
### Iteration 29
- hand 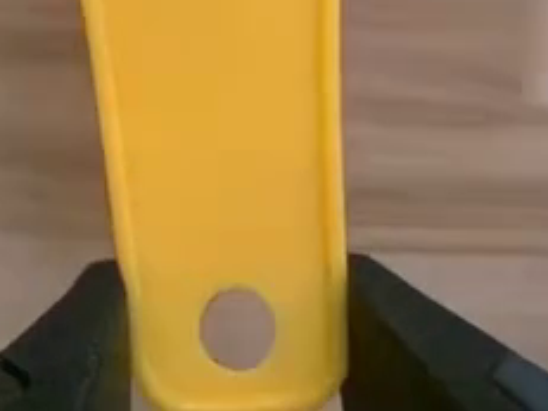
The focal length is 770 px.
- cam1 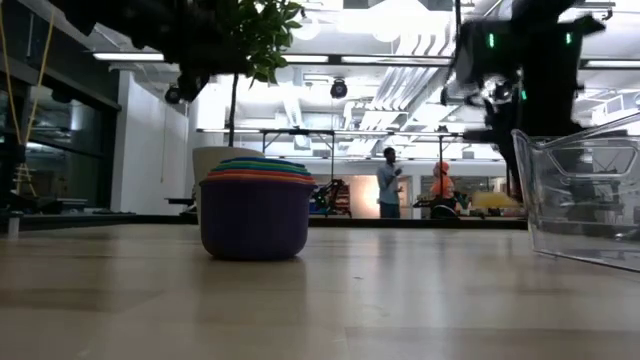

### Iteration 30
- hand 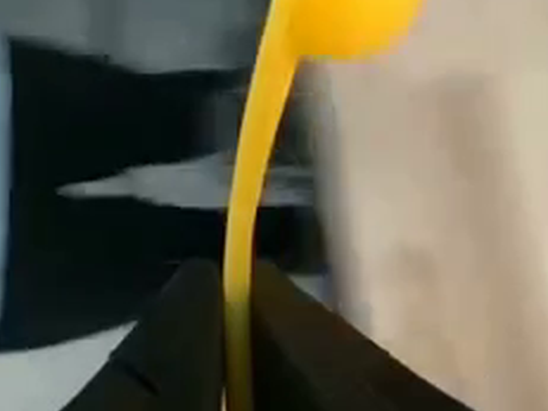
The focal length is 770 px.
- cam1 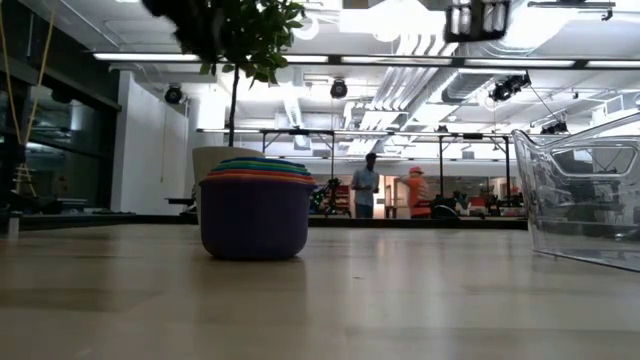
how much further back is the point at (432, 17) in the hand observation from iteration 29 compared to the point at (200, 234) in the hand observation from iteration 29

6.0 cm

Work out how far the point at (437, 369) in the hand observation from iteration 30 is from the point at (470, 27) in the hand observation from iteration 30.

15.1 cm

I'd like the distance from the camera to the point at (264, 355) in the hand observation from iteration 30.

8.2 cm

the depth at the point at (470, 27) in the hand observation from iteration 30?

34.0 cm

